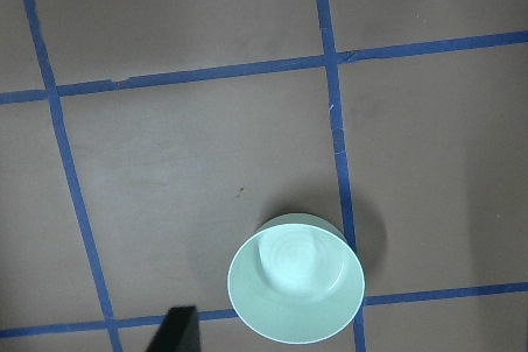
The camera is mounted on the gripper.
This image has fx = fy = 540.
The left/right displacement of the mint green bowl at (296, 277) relative to the tool tip is 0.036 metres to the left.
In the gripper's forward direction, the gap from the tips to the mint green bowl at (296, 277) measures 0.341 metres.
